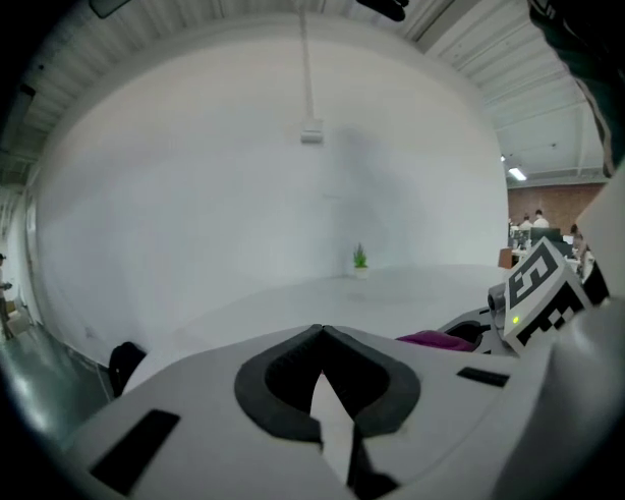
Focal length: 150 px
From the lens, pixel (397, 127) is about 57.7 centimetres away.
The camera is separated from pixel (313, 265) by 58.9 centimetres.
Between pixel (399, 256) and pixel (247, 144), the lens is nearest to pixel (247, 144).
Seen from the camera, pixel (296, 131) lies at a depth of 52.0 centimetres.
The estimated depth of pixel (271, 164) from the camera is 52.4 centimetres.
